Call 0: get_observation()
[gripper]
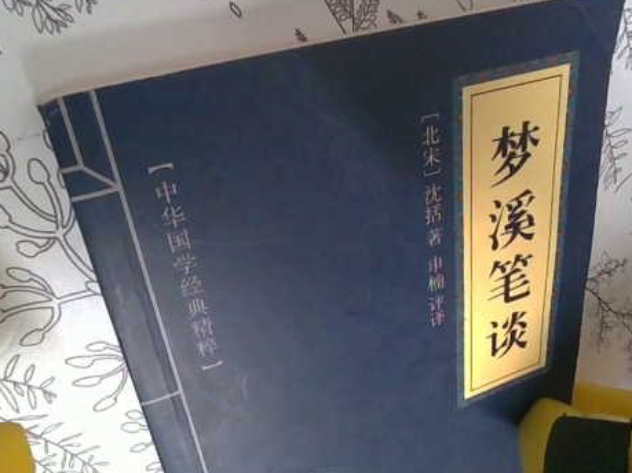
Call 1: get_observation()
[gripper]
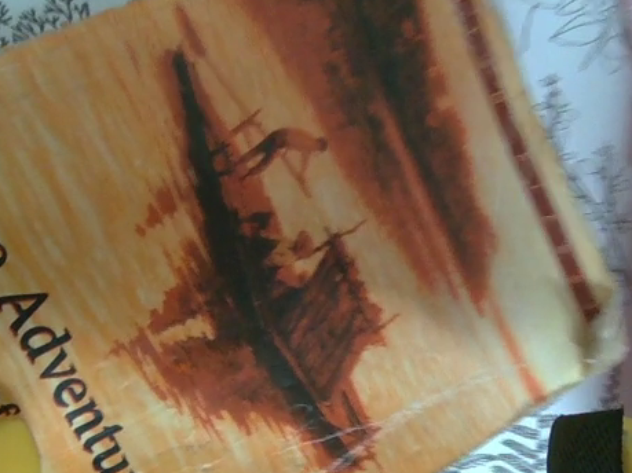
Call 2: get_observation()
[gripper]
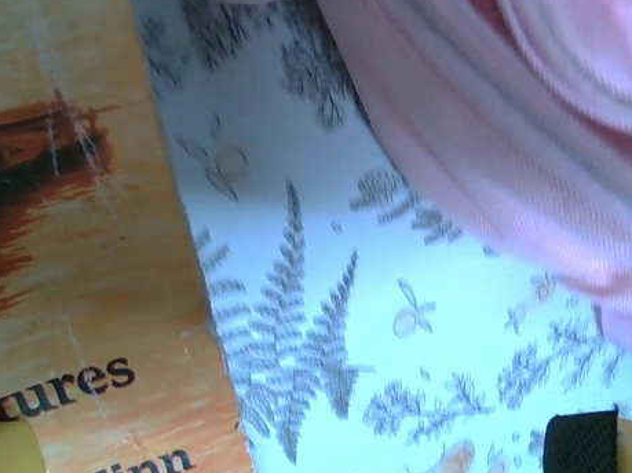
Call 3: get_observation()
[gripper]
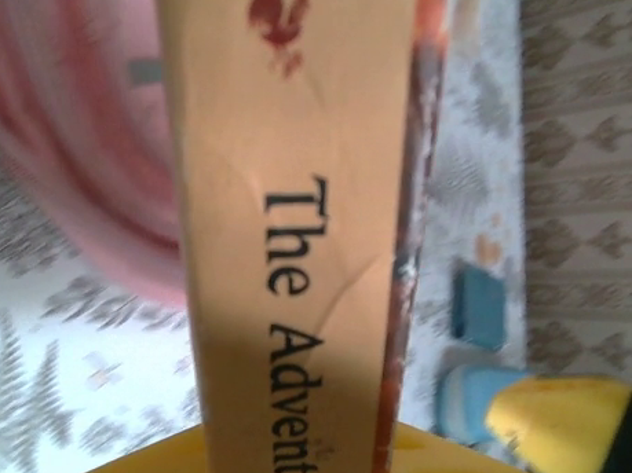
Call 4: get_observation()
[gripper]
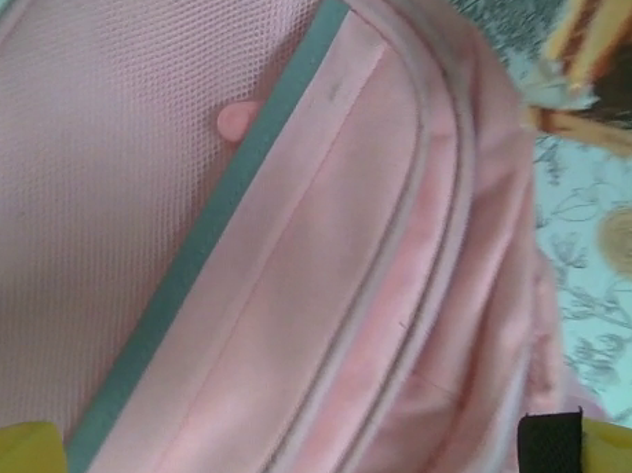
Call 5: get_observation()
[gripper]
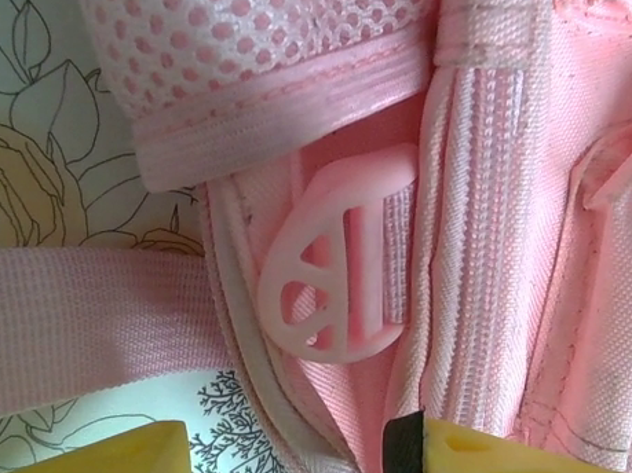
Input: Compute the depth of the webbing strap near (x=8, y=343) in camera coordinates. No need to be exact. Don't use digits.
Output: eighty-eight millimetres
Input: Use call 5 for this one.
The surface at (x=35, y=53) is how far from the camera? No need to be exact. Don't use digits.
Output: eighty-nine millimetres
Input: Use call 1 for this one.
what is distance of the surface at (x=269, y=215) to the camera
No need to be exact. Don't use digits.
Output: ninety-eight millimetres
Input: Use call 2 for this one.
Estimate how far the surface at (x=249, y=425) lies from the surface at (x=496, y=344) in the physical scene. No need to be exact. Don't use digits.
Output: ninety-two millimetres
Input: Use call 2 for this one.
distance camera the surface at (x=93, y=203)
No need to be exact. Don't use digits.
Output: eighty-three millimetres
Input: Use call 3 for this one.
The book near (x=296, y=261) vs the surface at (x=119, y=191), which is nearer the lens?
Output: the book near (x=296, y=261)
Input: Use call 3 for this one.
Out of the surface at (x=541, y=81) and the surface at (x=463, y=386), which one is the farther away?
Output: the surface at (x=541, y=81)
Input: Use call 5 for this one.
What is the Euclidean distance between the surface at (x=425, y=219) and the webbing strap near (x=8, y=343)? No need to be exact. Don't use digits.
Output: seventy-five millimetres
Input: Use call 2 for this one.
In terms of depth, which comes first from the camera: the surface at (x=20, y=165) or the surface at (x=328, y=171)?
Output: the surface at (x=20, y=165)
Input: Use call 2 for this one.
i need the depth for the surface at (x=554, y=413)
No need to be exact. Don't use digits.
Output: two hundred fifteen millimetres
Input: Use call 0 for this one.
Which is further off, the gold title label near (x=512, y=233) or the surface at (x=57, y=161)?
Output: the gold title label near (x=512, y=233)
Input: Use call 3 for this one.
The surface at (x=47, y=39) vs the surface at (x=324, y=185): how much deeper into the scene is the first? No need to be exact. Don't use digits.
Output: one hundred forty-eight millimetres
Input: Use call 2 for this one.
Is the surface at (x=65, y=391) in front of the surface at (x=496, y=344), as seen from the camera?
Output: yep
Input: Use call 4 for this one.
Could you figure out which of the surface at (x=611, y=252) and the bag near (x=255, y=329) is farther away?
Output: the surface at (x=611, y=252)
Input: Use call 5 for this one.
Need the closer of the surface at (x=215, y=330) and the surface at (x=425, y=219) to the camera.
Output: the surface at (x=425, y=219)
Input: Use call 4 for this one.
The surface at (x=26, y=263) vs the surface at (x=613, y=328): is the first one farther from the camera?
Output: nope
